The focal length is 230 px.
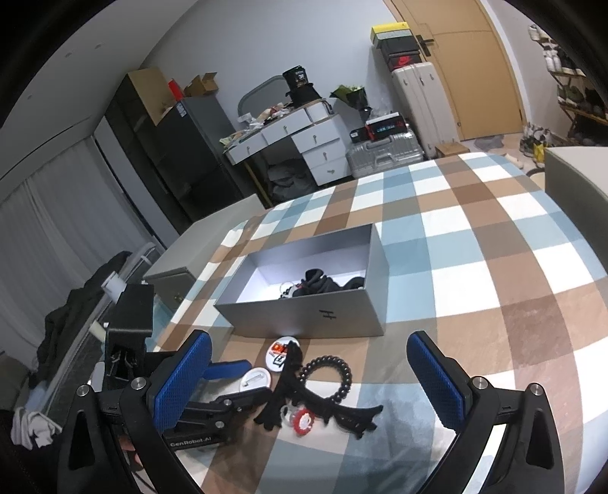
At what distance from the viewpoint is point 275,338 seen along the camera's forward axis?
0.859 ft

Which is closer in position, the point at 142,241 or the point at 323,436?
the point at 323,436

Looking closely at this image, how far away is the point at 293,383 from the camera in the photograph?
0.182 meters

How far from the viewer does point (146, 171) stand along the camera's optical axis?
2132 mm

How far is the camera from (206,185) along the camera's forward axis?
80.26 inches

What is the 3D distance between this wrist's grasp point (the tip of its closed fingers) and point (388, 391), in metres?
0.092

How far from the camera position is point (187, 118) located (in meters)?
1.543

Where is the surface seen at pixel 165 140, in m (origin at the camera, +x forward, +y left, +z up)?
(1.747, 1.438, 1.225)

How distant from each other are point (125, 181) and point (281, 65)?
241.4cm

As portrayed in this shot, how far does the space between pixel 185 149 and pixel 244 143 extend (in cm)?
66.6

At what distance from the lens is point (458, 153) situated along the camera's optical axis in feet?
3.405

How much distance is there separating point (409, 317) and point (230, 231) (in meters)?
0.542

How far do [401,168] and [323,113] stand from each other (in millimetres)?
1298

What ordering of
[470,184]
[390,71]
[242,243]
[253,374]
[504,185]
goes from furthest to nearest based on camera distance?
[390,71] → [242,243] → [470,184] → [504,185] → [253,374]

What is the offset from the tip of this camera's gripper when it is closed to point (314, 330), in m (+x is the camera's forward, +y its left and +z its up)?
(0.094, -0.002, -0.028)

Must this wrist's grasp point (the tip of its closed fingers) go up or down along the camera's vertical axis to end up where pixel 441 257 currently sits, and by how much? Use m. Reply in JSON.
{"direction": "up", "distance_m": 0.043}

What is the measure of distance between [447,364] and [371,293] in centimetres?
10.6

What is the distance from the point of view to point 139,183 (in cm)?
225.6

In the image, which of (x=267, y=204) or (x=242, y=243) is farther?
(x=267, y=204)

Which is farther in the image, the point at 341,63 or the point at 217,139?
the point at 217,139

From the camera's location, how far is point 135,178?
2.218m

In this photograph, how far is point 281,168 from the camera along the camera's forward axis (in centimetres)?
198.8

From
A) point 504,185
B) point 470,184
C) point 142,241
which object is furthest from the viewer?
point 142,241

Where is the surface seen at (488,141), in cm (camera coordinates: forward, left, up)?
(134.5, -150.7, 103.9)

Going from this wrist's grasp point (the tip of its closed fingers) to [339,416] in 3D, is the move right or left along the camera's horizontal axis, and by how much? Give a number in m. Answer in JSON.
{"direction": "right", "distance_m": 0.021}

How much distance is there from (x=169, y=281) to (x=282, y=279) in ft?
1.562

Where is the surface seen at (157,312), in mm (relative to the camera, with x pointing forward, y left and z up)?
(808, 636, -203)
